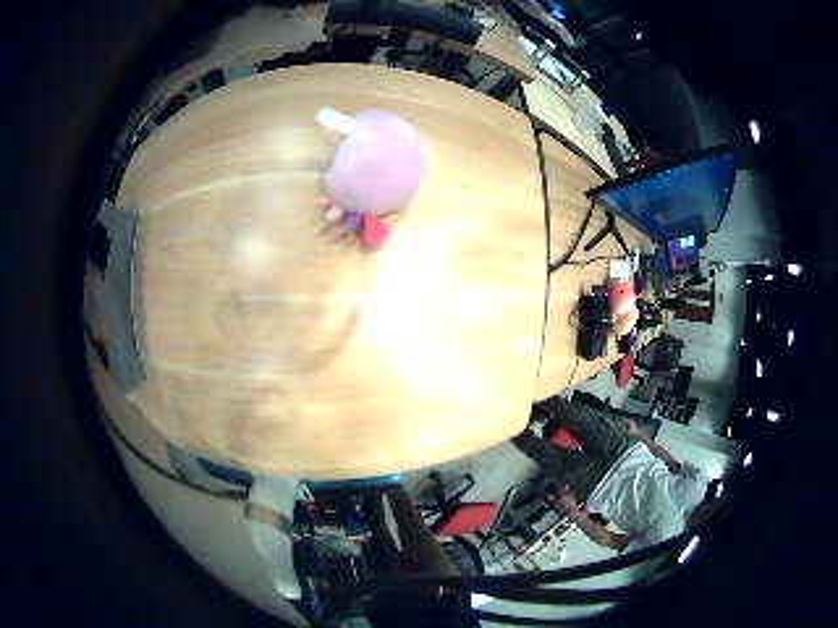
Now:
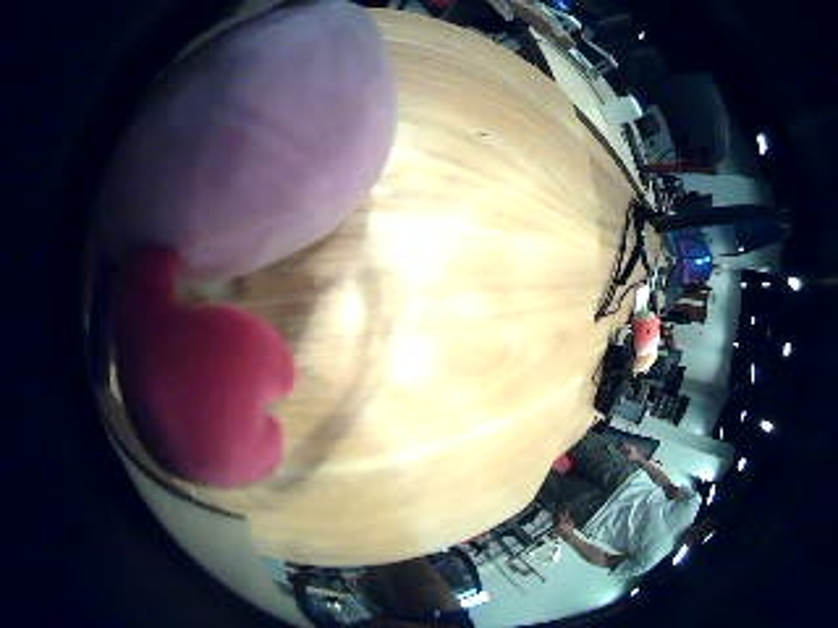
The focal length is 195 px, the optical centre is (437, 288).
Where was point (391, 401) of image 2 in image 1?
[427, 253]
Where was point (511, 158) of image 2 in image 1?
[480, 162]
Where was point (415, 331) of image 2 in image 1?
[438, 224]
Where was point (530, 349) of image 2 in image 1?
[494, 250]
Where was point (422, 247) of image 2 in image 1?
[441, 194]
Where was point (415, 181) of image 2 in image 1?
[438, 171]
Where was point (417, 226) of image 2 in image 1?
[439, 187]
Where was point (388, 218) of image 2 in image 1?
[429, 183]
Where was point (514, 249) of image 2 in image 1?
[481, 201]
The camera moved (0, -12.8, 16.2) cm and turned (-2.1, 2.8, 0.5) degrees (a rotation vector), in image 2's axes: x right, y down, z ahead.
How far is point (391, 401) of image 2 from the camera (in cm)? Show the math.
Match in image 1: (427, 253)
Lens distortion: too large to triangulate
Depth by eye ~ 10.8 cm
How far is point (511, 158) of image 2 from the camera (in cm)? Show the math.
Match in image 1: (480, 162)
Lens distortion: too large to triangulate
Depth by eye ~ 13.1 cm
